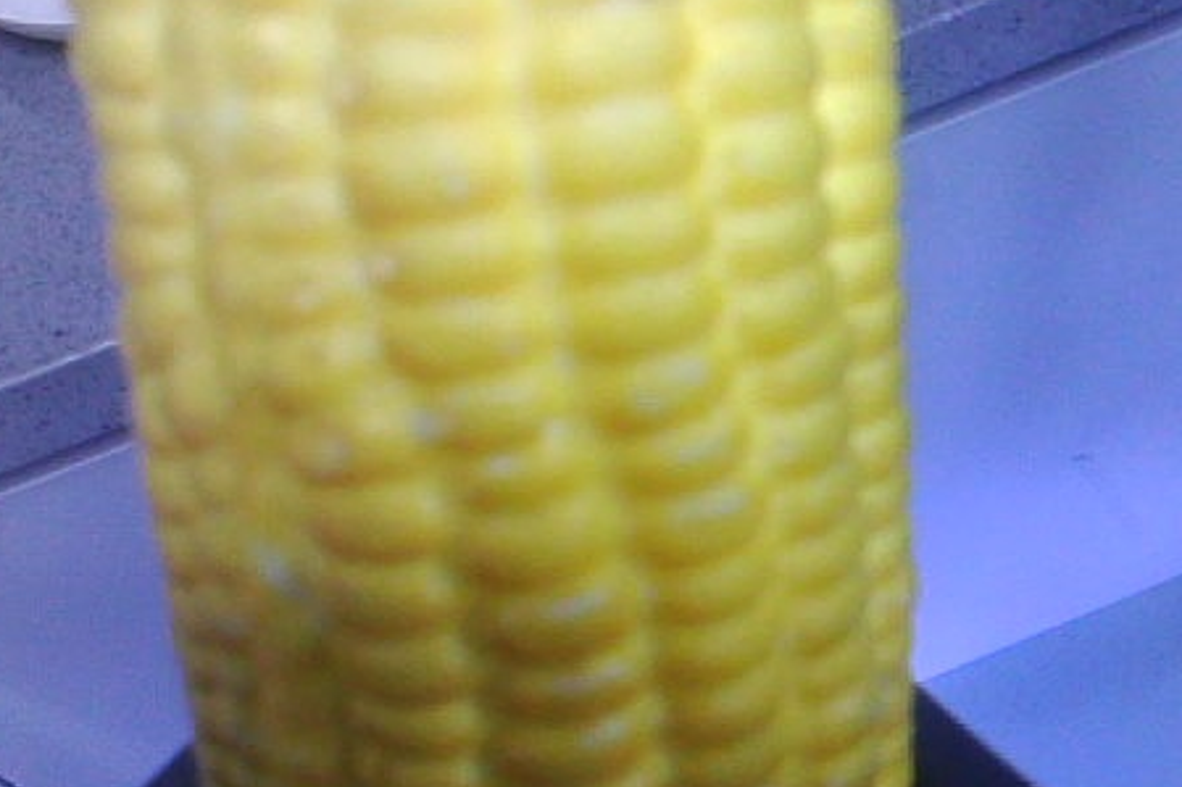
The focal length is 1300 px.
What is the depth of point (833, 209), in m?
0.07
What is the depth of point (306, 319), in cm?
6.8
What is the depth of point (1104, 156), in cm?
61.6
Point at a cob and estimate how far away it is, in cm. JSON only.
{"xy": [498, 135], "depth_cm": 6.3}
